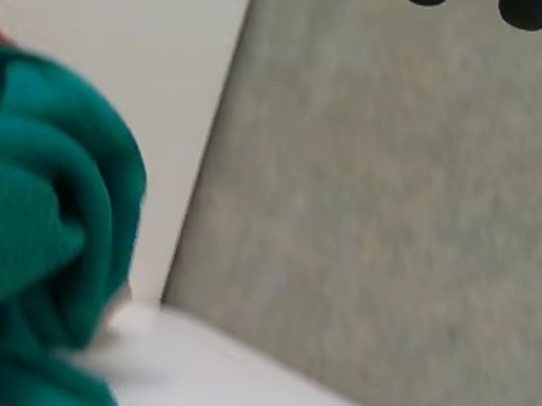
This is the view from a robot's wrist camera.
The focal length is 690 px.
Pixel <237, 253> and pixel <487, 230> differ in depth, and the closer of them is pixel <487, 230>.
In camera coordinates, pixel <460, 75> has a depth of 65.6 cm.
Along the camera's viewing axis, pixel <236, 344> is 75.1 cm out.
